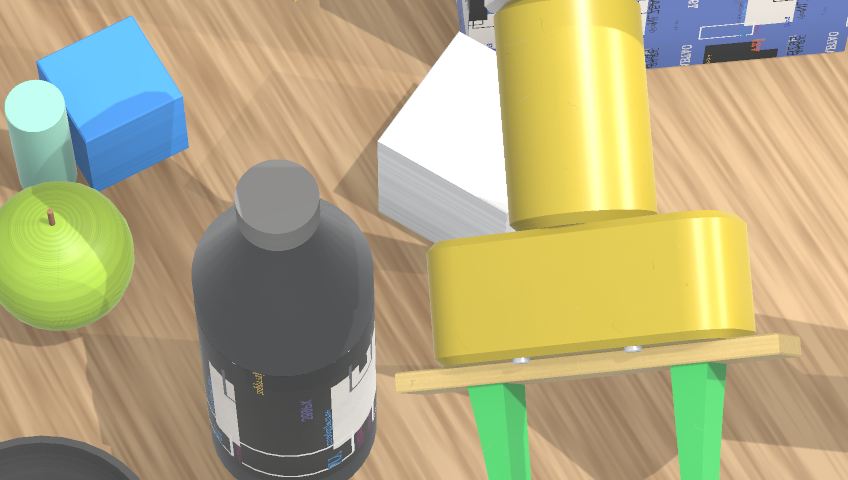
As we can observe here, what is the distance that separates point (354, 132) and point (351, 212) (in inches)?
1.51

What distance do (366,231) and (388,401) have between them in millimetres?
78

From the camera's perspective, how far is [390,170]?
1.35 m

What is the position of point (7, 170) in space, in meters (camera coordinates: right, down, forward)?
(-0.175, -0.029, 1.398)

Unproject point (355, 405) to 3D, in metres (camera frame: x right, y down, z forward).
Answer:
(-0.026, 0.064, 1.280)

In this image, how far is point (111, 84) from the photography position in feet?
4.48

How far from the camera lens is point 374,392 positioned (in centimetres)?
130.6

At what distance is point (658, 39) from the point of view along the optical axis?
1401 mm

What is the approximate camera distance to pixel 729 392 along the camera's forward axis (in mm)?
1352

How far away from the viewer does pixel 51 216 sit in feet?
4.32

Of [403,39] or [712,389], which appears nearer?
[712,389]

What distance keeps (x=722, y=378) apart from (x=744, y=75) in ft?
1.61

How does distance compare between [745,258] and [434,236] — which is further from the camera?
[434,236]

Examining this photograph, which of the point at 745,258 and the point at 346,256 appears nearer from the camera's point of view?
the point at 745,258

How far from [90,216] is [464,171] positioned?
0.15 m

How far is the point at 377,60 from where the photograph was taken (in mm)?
1424

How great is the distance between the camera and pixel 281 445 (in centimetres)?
128.3
